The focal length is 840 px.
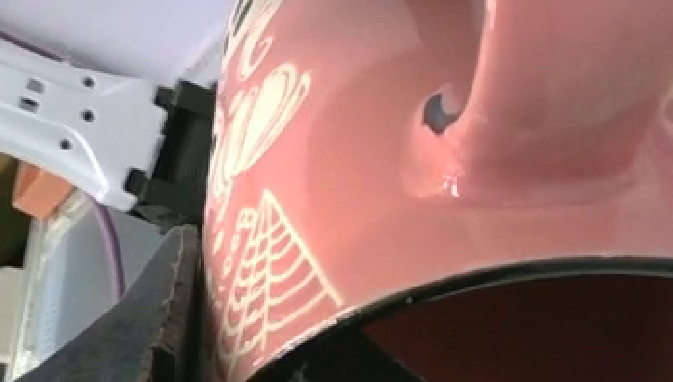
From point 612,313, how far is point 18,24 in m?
0.763

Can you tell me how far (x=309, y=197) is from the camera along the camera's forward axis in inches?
3.74

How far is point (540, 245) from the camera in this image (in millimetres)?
81

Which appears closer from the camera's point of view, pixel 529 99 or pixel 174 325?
pixel 529 99

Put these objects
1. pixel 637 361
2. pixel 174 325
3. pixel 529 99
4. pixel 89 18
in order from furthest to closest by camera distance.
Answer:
pixel 89 18
pixel 637 361
pixel 174 325
pixel 529 99

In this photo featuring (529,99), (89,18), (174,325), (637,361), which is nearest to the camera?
(529,99)

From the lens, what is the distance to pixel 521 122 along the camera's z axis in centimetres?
7.8

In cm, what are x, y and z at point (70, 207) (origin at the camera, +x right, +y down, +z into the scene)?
(-30.4, 1.9, 92.5)

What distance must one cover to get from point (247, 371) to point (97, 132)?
0.345 metres

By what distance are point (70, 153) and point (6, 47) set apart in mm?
63

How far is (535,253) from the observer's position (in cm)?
8.1

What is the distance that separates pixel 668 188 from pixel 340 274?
33 millimetres

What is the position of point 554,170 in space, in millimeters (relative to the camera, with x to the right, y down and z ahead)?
(20, -2, 81)

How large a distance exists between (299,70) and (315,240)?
0.029 m

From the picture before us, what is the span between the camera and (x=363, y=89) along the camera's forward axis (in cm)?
10.1

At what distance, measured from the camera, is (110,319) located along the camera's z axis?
0.099 meters

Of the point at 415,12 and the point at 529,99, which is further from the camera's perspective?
the point at 415,12

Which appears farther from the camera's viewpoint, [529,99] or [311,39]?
[311,39]

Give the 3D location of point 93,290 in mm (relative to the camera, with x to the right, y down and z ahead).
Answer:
(-236, 96, 790)

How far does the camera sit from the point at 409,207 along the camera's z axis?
87 millimetres

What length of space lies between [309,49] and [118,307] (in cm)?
4.2

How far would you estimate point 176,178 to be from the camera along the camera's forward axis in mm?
421

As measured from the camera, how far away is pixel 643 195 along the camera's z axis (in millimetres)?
84
